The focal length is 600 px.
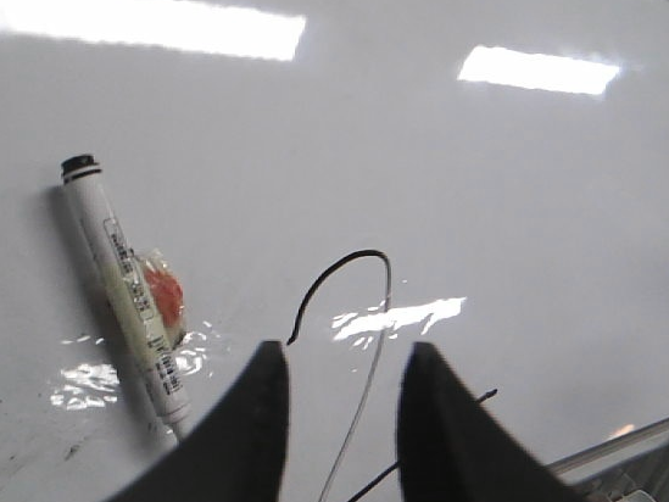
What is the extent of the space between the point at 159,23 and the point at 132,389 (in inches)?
6.77

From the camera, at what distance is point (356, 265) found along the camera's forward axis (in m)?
0.344

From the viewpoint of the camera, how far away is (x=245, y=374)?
0.319 ft

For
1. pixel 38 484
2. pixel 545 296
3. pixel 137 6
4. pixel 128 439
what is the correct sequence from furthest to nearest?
1. pixel 545 296
2. pixel 137 6
3. pixel 128 439
4. pixel 38 484

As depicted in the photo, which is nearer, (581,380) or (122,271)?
(122,271)

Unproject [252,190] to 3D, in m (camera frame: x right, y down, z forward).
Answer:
(-0.042, -0.031, 0.312)

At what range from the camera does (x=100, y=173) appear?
0.255 metres

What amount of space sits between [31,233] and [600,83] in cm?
45.9

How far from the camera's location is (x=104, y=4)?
27.7 centimetres

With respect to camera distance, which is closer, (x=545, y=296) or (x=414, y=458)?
(x=414, y=458)

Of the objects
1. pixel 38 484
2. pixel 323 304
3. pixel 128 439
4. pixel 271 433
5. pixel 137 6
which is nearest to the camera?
pixel 271 433

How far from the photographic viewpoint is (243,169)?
0.310 meters

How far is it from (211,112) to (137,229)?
0.233ft

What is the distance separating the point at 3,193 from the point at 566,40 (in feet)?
1.422

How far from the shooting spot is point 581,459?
1.419 ft

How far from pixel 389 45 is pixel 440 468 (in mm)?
334

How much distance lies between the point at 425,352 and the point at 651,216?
0.497 metres

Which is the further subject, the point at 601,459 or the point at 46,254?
the point at 601,459

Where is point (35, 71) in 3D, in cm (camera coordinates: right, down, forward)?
(-12.7, -7.7, 25.8)

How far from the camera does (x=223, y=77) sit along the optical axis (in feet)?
1.012

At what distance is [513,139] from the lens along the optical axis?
0.436 meters

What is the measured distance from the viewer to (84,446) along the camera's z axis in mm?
254

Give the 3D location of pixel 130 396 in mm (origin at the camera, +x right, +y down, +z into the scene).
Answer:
(-88, 62, 268)
